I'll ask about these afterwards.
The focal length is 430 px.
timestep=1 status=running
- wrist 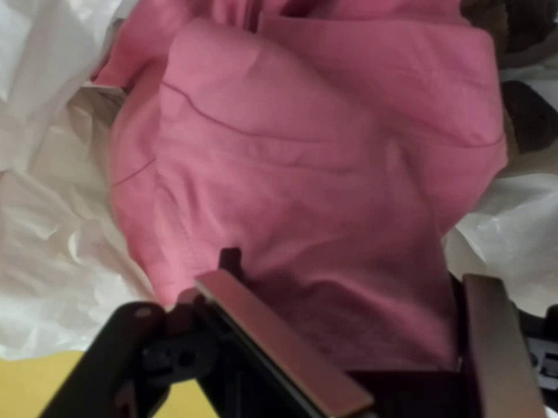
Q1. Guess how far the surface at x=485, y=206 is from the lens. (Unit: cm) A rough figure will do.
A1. 17

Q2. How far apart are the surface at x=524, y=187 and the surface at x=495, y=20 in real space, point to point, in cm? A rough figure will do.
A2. 8

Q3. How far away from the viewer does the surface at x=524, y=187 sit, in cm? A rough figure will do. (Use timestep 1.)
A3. 17

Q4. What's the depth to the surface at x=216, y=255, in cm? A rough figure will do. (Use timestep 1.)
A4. 15

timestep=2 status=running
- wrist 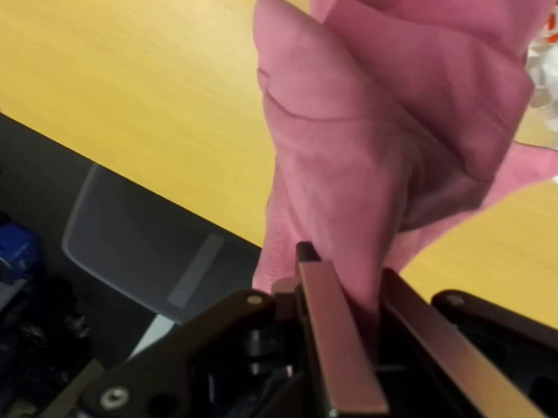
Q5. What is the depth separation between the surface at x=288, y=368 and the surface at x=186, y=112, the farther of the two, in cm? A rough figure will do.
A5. 52

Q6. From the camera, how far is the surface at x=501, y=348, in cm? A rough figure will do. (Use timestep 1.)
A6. 10

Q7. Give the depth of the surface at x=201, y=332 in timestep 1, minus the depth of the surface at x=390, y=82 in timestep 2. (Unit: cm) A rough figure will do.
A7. -4

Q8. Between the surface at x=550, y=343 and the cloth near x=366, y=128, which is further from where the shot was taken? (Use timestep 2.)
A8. cloth near x=366, y=128

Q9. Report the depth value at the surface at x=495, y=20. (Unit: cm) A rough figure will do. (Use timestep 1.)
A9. 19

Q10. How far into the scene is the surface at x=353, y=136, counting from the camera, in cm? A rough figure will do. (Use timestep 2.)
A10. 14

